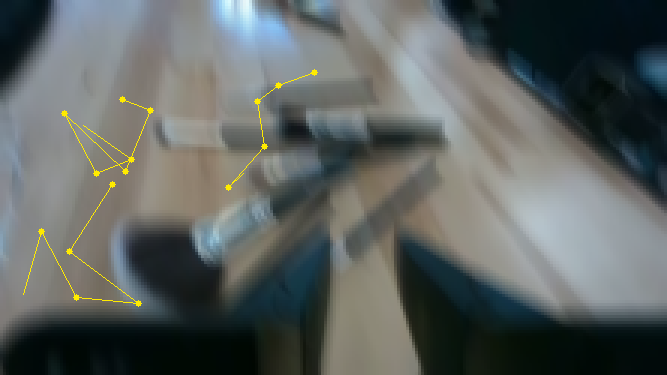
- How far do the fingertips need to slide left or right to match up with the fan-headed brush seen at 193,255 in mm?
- left: 84 millimeters
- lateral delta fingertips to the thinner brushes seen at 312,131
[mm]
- left: 28 millimeters
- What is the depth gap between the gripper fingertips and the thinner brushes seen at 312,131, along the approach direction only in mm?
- 156 millimeters
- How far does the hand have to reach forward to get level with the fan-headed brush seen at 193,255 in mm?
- 56 millimeters
